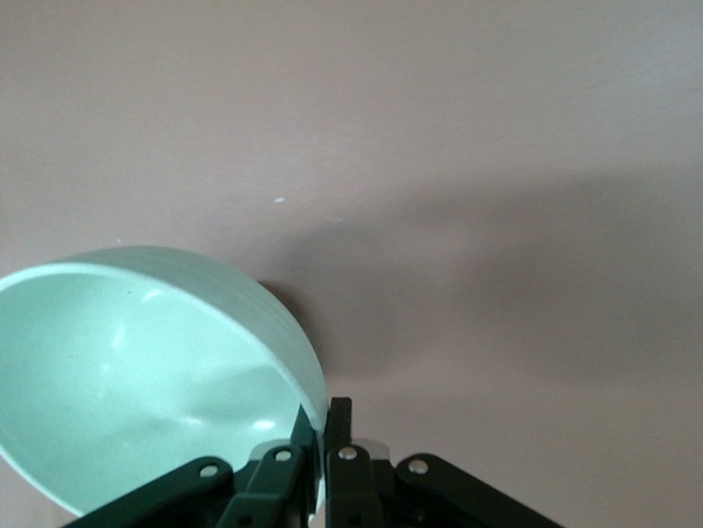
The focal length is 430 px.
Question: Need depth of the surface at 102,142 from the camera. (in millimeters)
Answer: 446 mm

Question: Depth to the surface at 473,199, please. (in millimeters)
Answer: 292 mm

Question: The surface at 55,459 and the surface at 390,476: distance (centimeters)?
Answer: 13.0 cm

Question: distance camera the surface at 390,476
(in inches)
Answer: 4.5 in

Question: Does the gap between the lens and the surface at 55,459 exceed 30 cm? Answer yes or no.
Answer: no

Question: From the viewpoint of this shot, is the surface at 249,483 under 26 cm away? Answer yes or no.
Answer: yes

